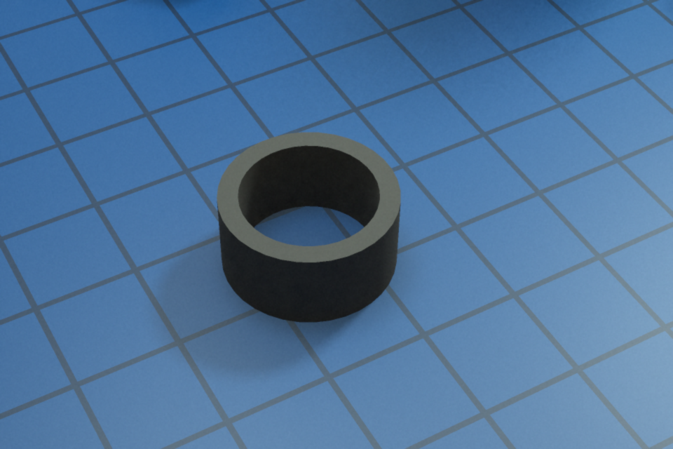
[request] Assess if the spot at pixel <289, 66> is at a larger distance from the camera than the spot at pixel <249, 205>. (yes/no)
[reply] Yes
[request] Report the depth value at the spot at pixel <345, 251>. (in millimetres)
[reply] 666
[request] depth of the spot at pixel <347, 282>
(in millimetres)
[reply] 679
